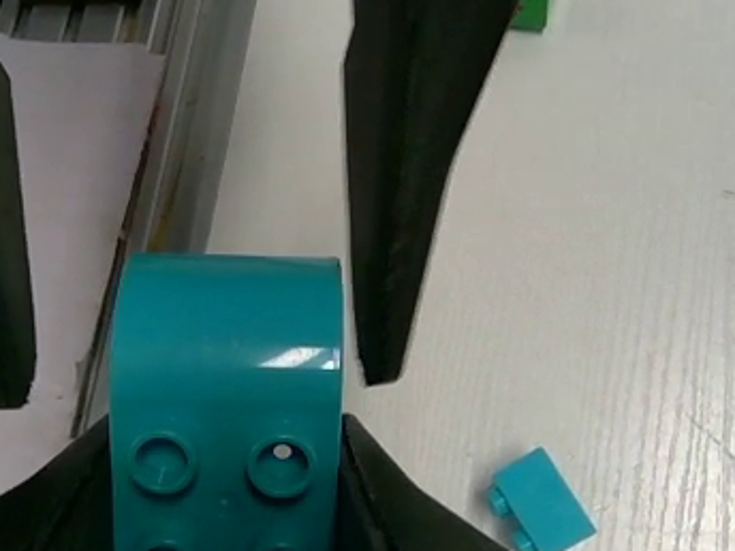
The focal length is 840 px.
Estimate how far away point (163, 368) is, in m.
0.113
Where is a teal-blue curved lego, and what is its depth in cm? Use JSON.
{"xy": [227, 455], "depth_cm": 11.4}
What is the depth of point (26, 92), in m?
0.402
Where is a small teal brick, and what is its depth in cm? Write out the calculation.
Pixel: (539, 505)
Opposite edges: (510, 524), (569, 488)
Size in the image = sqrt((569 - 510)**2 + (524 - 488)**2) = 69 px
Real size ~ 2.2 cm
Distance from the camera = focal length * real size / size in the image = 840 * 2.2 / 69 = 26.8 cm
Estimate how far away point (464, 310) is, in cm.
32.3
